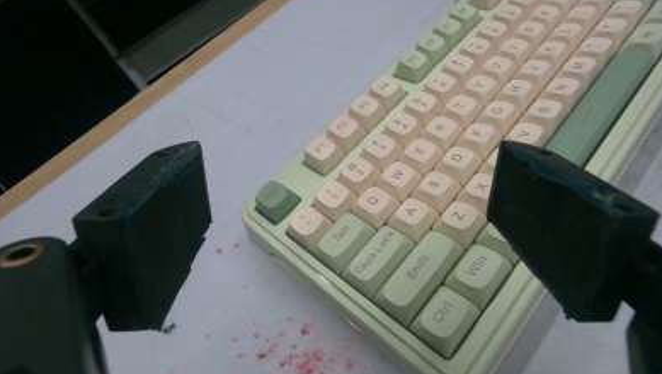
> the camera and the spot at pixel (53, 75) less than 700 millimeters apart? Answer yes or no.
no
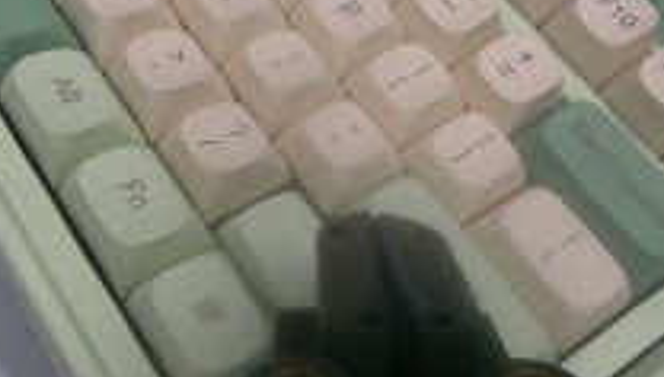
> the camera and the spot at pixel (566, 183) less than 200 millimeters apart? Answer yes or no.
yes
